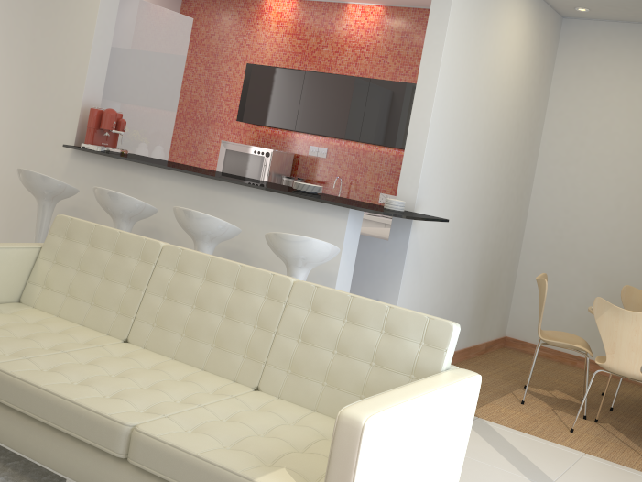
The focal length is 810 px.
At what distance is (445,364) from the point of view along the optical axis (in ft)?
10.5

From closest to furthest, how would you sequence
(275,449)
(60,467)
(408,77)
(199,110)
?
(275,449) < (60,467) < (408,77) < (199,110)

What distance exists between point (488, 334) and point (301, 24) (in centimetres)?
409

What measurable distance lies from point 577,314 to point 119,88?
4.54m

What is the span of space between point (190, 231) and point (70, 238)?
0.93 metres

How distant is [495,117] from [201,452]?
4.44 meters

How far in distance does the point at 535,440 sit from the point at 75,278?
287 cm

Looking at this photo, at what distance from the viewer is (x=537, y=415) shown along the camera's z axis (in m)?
5.60

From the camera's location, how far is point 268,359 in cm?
357

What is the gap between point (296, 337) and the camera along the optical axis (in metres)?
3.55

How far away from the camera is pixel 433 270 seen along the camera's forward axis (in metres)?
6.03

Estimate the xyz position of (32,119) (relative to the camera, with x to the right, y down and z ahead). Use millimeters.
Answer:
(-2346, -994, 6696)

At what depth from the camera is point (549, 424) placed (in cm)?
543

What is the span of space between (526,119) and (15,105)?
14.4ft

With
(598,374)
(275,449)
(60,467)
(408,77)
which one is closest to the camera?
(275,449)

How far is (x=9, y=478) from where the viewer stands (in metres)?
3.39

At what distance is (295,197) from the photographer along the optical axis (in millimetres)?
5322

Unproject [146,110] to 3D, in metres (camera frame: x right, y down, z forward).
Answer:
(-1.55, -1.16, 7.21)

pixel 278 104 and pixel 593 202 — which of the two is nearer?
pixel 593 202

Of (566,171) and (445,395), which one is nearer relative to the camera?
(445,395)

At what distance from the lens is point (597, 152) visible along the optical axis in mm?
7296

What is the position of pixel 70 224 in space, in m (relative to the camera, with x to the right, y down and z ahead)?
(-1.32, -0.09, 4.37)

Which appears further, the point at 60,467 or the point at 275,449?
the point at 60,467
